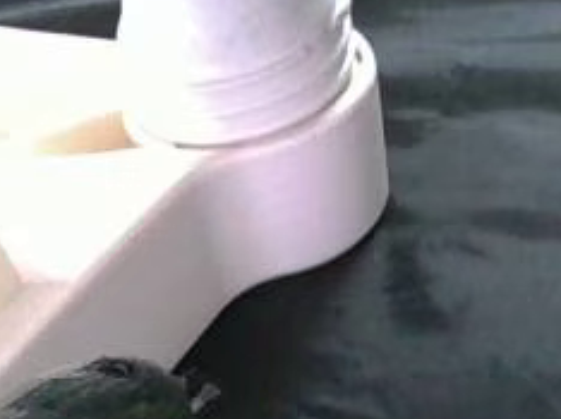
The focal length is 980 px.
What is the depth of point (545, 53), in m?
0.281
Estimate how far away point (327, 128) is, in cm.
19.9
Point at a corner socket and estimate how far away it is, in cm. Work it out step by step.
Location: (279, 125)
Opposite edges: (122, 79), (350, 11)
Apparent span = sqrt((350 - 122)**2 + (79 - 11)**2) = 238 px
Real span ~ 4.8 cm
Distance from the camera = focal length * real span / apparent span = 980 * 4.8 / 238 = 19.8 cm
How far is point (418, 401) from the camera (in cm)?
18.8
